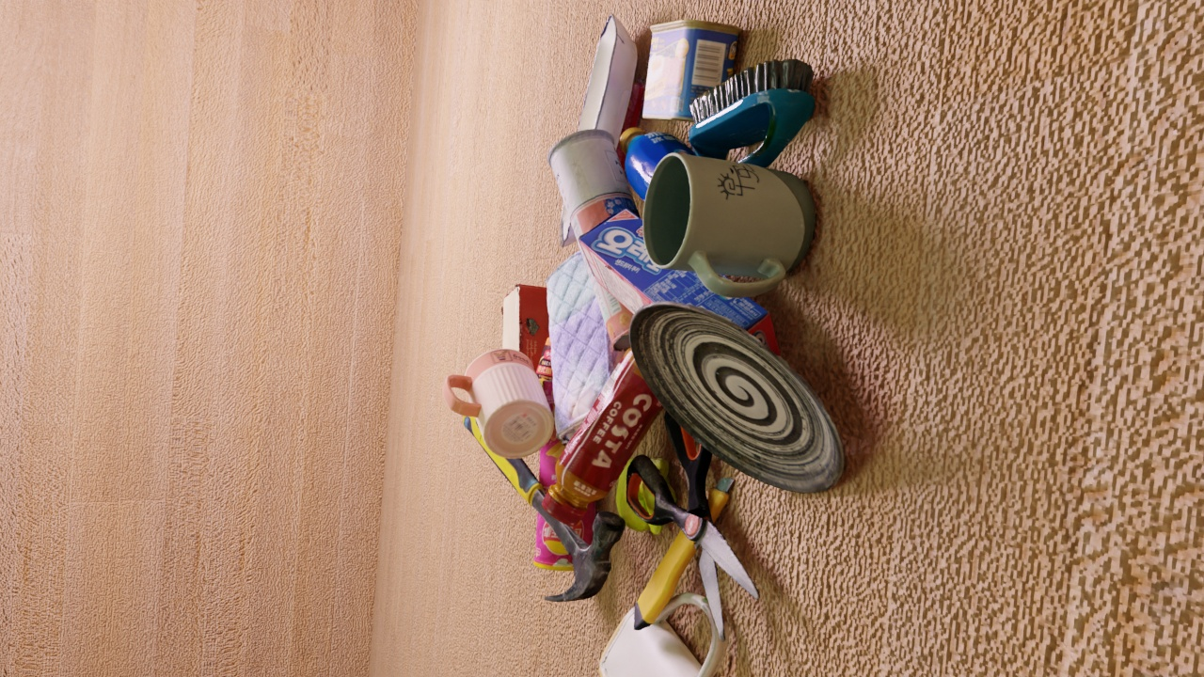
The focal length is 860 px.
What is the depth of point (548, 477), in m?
0.95
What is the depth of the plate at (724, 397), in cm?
59.9
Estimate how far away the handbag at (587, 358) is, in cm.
91.5
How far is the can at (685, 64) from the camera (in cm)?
77.7
